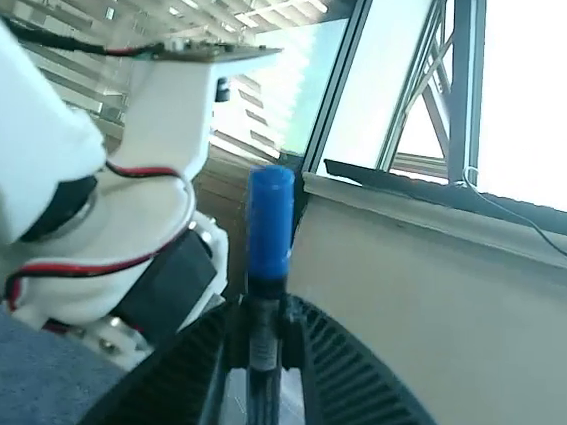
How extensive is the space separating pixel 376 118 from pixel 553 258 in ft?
1.44

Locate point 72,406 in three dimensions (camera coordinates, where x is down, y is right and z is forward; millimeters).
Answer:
(178, -194, 417)

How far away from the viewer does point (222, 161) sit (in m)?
0.78

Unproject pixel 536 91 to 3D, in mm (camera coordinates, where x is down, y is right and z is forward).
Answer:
(-174, 363, 645)

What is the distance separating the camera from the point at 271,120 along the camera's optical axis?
2.644 feet

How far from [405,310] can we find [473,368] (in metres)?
0.11

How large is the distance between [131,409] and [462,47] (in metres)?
0.75

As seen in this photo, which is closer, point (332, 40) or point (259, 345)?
point (259, 345)

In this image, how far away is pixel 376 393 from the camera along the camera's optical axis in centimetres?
9.0

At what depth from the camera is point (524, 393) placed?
1.528ft

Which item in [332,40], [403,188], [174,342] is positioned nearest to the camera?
[174,342]

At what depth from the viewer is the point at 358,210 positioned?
2.247ft

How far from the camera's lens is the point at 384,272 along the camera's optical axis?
2.081 feet

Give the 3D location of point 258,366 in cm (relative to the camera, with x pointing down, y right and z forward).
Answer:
(4.3, -0.7, 12.5)

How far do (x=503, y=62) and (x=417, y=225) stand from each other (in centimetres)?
31.0

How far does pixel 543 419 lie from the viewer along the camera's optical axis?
1.473 feet

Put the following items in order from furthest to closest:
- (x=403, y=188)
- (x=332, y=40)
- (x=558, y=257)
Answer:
1. (x=332, y=40)
2. (x=403, y=188)
3. (x=558, y=257)

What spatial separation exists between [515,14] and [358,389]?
2.492 ft

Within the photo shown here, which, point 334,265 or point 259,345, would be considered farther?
point 334,265

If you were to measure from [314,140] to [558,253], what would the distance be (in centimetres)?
44.2

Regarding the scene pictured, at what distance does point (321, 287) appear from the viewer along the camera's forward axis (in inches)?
28.93

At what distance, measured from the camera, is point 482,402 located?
0.50 meters

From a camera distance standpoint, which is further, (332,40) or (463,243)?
(332,40)
